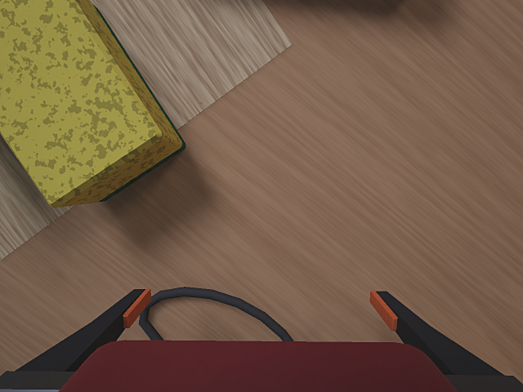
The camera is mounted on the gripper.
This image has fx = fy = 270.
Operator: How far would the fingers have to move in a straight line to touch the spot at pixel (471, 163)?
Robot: About 13.3 cm
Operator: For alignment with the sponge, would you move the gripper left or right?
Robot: Left
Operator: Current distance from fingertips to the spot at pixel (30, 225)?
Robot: About 13.5 cm
